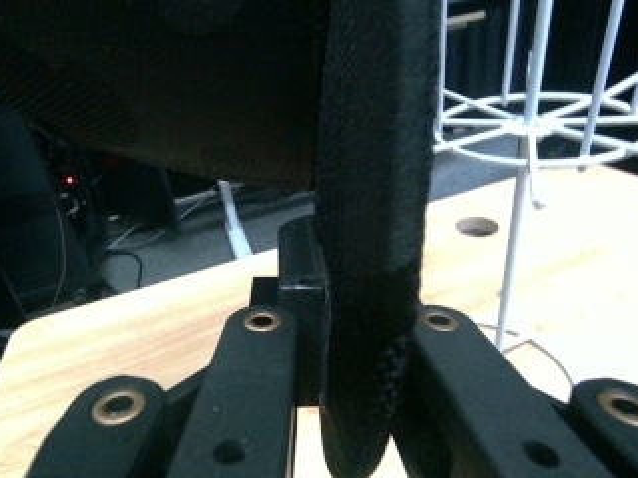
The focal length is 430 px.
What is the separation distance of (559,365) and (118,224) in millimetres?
1968

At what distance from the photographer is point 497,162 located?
0.203m

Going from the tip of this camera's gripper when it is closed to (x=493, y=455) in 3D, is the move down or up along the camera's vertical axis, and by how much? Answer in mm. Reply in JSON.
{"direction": "down", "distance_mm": 17}

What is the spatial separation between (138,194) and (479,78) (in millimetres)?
1650

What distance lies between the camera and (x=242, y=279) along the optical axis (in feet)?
1.616

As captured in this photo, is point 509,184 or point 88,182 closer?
point 509,184

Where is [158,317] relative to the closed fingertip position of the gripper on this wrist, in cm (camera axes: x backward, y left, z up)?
(-33.5, 17.2, -7.6)

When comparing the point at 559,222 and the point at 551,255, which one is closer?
the point at 551,255

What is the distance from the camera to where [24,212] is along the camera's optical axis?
47.68 inches

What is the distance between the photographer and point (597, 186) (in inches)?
23.48

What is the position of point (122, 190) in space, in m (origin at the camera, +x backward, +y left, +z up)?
(-1.759, 0.828, 0.206)

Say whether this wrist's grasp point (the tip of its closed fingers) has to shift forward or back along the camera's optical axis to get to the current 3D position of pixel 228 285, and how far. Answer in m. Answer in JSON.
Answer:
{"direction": "forward", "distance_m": 0.372}

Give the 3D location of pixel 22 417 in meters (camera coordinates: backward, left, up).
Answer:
(-0.349, 0.254, -0.153)

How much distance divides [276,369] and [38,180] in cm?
139.9

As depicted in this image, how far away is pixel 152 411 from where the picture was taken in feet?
0.184

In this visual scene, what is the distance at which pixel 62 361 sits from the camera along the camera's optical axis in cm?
40.4

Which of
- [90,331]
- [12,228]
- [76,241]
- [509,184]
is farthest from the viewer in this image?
[76,241]

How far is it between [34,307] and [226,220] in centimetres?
75.5

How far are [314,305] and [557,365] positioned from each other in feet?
1.105

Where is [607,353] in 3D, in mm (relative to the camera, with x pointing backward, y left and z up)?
(-357, -226, -90)

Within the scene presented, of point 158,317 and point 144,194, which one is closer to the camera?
point 158,317

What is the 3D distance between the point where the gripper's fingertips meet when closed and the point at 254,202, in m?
1.980

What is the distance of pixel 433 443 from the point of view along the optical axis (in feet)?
0.228

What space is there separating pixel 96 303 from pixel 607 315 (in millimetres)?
516

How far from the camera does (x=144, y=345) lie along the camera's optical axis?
1.354 ft

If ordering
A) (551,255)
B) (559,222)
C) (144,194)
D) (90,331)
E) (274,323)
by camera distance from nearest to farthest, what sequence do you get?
(274,323) < (90,331) < (551,255) < (559,222) < (144,194)

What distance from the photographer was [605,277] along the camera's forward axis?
1.428 feet
